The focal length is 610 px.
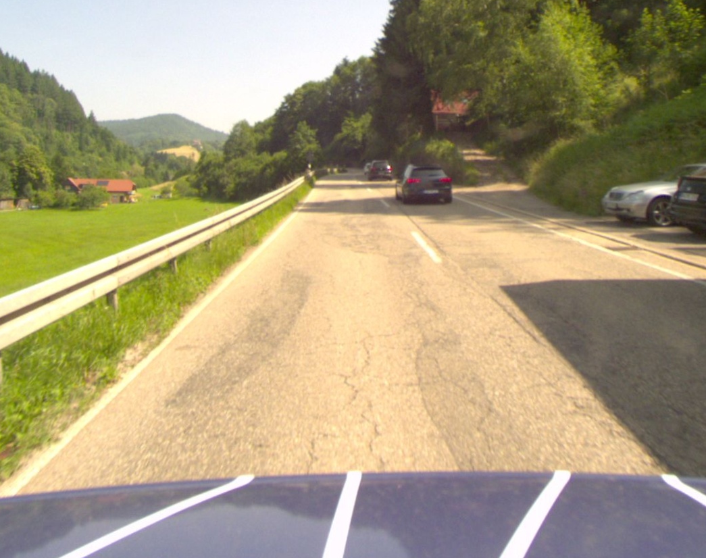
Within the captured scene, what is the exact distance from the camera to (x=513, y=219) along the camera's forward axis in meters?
17.9

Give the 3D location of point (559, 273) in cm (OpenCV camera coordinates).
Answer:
(315, -12, 948)

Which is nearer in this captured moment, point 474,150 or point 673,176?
point 673,176

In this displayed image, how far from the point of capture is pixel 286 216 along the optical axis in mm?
18193

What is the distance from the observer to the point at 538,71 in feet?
103

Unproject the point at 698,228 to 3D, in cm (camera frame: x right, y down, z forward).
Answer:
(620, -93, 1099)

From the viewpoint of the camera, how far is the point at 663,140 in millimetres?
17774

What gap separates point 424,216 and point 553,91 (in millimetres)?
19693

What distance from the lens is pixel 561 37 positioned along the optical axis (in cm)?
3064

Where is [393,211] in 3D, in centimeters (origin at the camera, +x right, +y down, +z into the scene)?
(145, -236, 2114)

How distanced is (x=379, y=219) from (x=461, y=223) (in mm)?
2613

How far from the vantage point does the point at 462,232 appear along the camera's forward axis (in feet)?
48.6

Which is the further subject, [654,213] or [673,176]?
[673,176]

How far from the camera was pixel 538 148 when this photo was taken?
37618mm

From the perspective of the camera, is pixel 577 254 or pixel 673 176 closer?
pixel 577 254

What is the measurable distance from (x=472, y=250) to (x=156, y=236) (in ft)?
226

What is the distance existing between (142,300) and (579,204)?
15051 millimetres

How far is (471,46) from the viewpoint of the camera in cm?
3508

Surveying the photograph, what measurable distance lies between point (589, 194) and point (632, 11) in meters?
40.6

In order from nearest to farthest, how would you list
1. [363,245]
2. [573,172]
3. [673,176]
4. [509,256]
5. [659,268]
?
[659,268]
[509,256]
[363,245]
[673,176]
[573,172]

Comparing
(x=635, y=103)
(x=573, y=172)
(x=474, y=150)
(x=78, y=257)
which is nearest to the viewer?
(x=573, y=172)

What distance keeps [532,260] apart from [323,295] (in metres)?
4.46

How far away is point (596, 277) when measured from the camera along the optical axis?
909 cm
